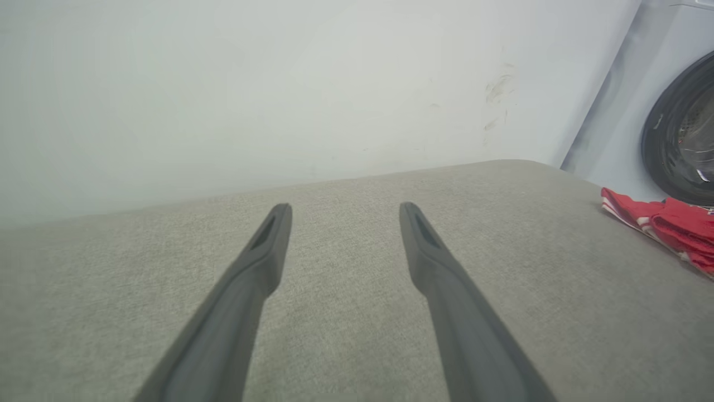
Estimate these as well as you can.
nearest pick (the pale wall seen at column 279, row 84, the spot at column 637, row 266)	The spot at column 637, row 266.
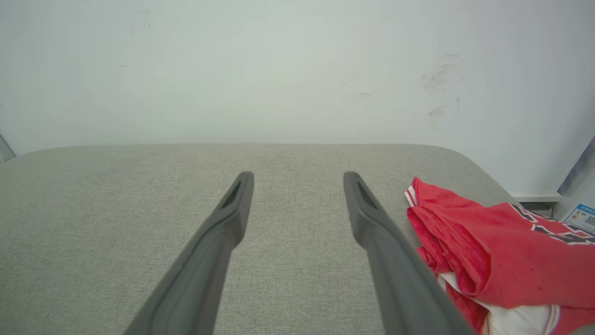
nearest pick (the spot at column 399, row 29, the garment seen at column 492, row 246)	The garment seen at column 492, row 246.
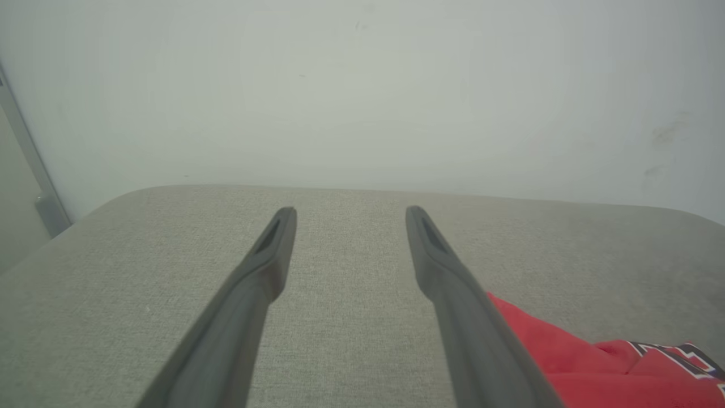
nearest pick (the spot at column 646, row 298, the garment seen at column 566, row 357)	The garment seen at column 566, row 357.
